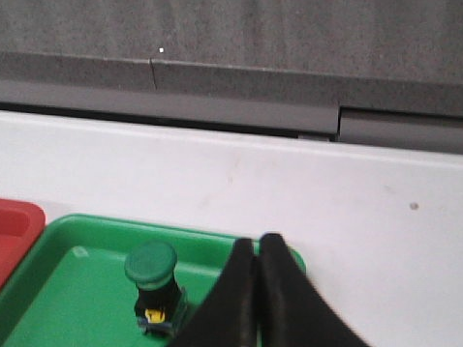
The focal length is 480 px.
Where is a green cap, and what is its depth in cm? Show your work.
Position in the image: (150, 264)
Endpoints: (133, 282), (170, 245)
Apparent size = sqrt((170 - 133)**2 + (282 - 245)**2) = 52 px
Physical size ~ 3.7 cm
Depth = focal length * physical size / apparent size = 480 * 3.7 / 52 = 34.2 cm
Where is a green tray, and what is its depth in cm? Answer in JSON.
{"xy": [59, 325], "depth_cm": 40.1}
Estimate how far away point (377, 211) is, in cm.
49.2
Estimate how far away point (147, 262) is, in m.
0.35
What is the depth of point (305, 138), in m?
0.60
